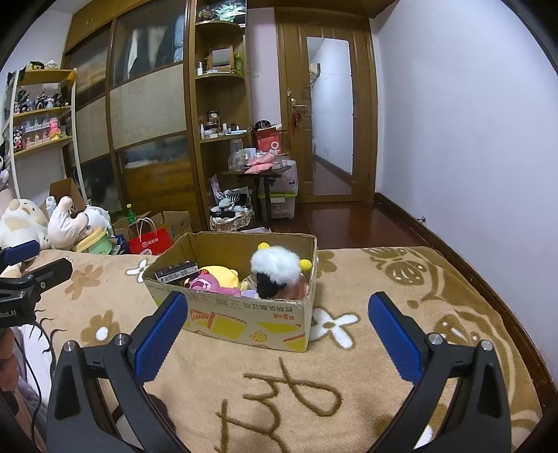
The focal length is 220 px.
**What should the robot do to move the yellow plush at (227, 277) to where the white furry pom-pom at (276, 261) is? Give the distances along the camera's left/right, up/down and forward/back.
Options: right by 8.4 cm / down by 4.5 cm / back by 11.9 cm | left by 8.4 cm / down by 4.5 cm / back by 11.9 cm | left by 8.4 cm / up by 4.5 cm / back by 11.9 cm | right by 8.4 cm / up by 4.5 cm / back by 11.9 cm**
right by 8.4 cm / up by 4.5 cm / back by 11.9 cm

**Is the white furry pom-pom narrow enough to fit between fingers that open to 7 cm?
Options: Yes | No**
Yes

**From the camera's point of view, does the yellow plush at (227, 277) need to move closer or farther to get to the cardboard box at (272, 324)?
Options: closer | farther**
closer

